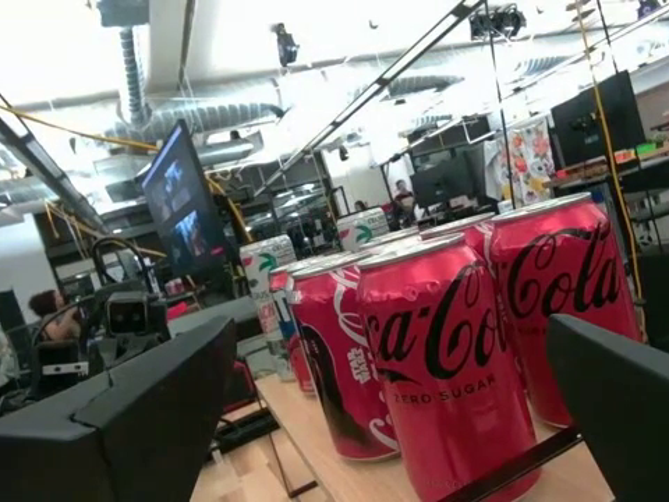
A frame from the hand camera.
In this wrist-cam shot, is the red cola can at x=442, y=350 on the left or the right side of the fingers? Right.
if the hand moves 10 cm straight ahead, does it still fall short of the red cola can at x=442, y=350 No.
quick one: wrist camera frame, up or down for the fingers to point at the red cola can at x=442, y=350 Down.
